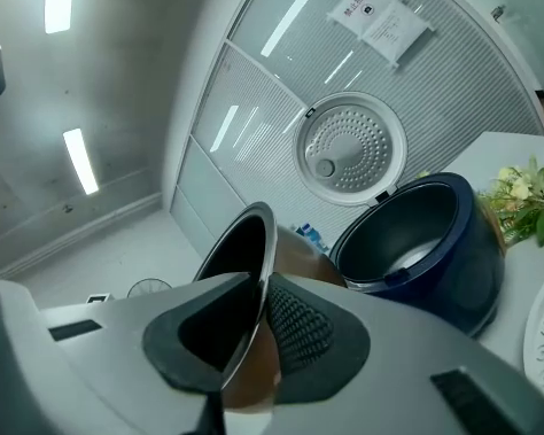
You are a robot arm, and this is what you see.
Question: Estimate the distance from the camera to the surface at (x=188, y=192).
[A] 3.56 metres [B] 2.38 metres [C] 5.34 metres
Answer: B

Question: Judging by depth only, is the surface at (x=362, y=164) nearer to the viewer than the surface at (x=156, y=187)?
[A] Yes [B] No
Answer: A

Question: Work out how far the surface at (x=236, y=146) is from the camera's viewpoint.
[A] 3.00 metres [B] 2.09 metres [C] 1.45 metres [D] 4.31 metres
Answer: C

Question: What depth would a depth sensor at the camera report for the surface at (x=141, y=202)?
[A] 5.76 metres [B] 11.62 metres [C] 2.86 metres [D] 23.44 metres
Answer: C

Question: What's the distance from my viewpoint to the surface at (x=289, y=200)?
[A] 1.43 metres [B] 2.65 metres
Answer: A

Question: What's the distance from my viewpoint to the surface at (x=166, y=232)?
[A] 3.15 metres [B] 2.11 metres
Answer: A

